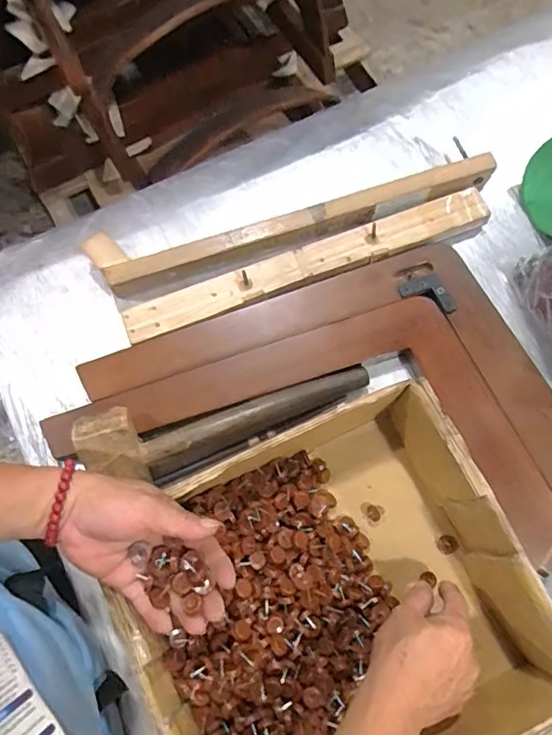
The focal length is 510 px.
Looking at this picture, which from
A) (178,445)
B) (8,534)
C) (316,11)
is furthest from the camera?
(316,11)

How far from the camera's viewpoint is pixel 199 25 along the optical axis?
1.079 meters

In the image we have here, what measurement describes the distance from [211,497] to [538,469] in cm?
33.0

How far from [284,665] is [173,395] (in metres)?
0.280

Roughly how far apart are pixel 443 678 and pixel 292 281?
407 millimetres

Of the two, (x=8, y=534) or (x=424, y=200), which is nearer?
(x=8, y=534)

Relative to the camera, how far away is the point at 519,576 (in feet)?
1.373

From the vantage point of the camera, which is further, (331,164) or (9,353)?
(331,164)

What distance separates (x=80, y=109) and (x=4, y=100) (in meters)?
0.147

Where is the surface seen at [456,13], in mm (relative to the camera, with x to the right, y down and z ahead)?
(537, -1052, 1517)

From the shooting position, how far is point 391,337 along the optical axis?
56.7 cm

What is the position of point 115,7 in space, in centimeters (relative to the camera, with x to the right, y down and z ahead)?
(-29.9, -67.2, 95.2)

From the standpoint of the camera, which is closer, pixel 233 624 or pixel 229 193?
pixel 233 624

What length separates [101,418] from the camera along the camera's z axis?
1.640 feet

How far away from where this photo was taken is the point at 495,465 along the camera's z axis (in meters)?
0.518

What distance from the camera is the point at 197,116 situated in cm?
128.0

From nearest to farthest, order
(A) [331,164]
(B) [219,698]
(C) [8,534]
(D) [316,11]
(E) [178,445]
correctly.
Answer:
(C) [8,534], (B) [219,698], (E) [178,445], (A) [331,164], (D) [316,11]

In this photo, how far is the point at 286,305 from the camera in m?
0.582

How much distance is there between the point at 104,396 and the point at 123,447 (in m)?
0.087

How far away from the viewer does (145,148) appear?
131.3 centimetres

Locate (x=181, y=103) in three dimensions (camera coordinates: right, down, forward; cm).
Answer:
(-23.1, -64.4, 124.5)

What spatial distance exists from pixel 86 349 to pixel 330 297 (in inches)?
11.42

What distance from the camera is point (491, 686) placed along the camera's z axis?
0.468 m
